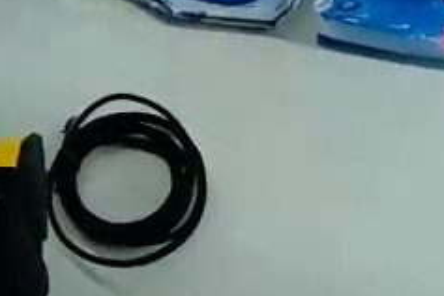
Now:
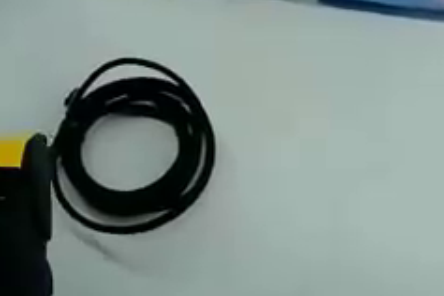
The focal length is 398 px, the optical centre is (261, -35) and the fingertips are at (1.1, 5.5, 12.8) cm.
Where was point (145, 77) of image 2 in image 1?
[140, 112]
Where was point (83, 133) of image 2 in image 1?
[78, 162]
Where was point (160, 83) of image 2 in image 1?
[155, 119]
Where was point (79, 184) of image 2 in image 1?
[74, 214]
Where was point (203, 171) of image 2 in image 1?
[194, 210]
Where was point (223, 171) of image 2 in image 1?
[216, 211]
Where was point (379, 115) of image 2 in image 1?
[371, 163]
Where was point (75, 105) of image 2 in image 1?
[73, 134]
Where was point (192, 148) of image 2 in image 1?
[184, 186]
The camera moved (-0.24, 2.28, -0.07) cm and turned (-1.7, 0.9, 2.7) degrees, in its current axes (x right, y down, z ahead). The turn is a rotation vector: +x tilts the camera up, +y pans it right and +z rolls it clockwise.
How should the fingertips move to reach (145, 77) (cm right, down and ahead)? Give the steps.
In image 1: (140, 112)
Lens distortion: too large to triangulate
Depth by eye: about 26.9 cm
Right of the camera: about -8.4 cm
Down from the camera: about 8.1 cm
From the fingertips = (right, down, depth) - fingertips = (-8.4, 8.1, 26.9) - (1.1, 5.5, 12.8) = (-9.5, 2.6, 14.1) cm
Would the fingertips close on that exact spot? no
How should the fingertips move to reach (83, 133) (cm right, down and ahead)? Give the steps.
In image 1: (78, 162)
Lens distortion: too large to triangulate
Depth by eye: about 24.2 cm
Right of the camera: about -12.6 cm
Down from the camera: about 11.9 cm
From the fingertips = (right, down, depth) - fingertips = (-12.6, 11.9, 24.2) - (1.1, 5.5, 12.8) = (-13.7, 6.4, 11.4) cm
Would the fingertips close on that exact spot? no
